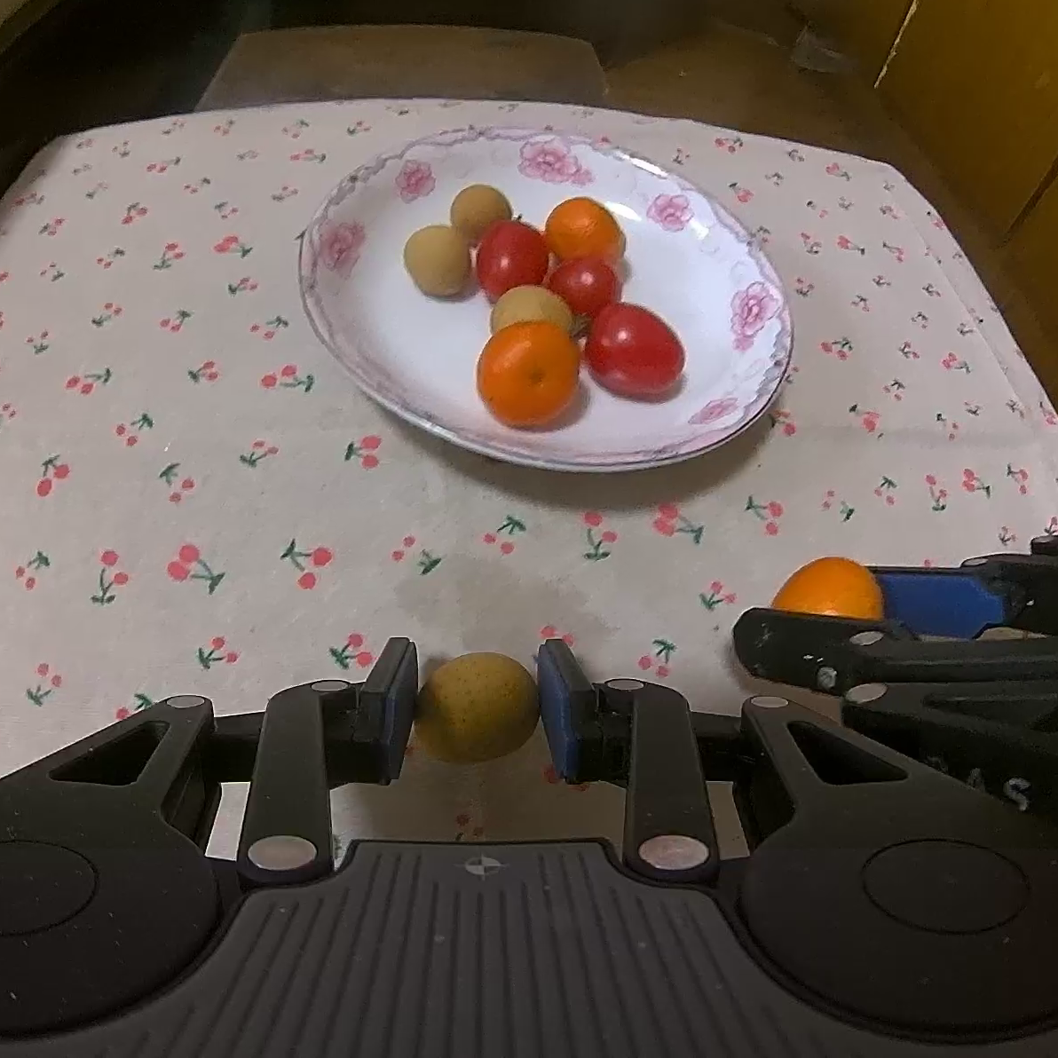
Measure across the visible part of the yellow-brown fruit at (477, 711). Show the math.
True size ≈ 2.6 cm
Endpoints: (477, 652), (477, 763)
Size in the image = 763 − 652 = 111 px
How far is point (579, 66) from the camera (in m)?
0.41
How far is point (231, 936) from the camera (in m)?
0.05
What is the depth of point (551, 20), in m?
0.85
